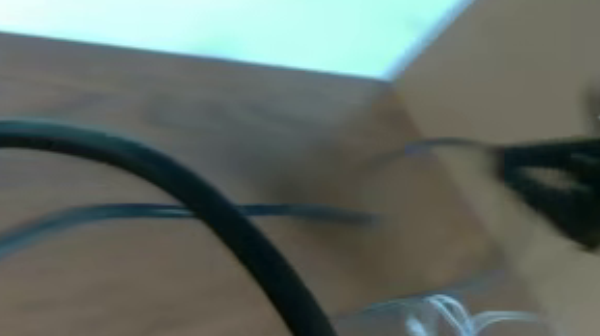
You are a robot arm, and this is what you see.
* **camera-nearest of pixel (183,81) and pixel (418,119):** pixel (183,81)
* **larger camera distance pixel (73,252) or pixel (94,54):** pixel (94,54)
* **pixel (353,324) z-depth (cm):** 68
